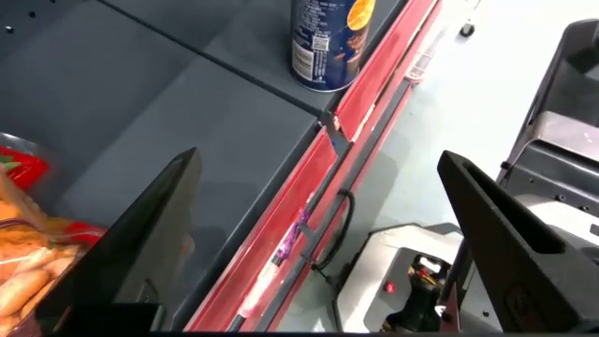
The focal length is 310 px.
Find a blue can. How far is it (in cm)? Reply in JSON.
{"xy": [329, 21], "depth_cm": 21.5}
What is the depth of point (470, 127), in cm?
129.3
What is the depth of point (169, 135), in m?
0.27
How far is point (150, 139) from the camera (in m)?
0.26
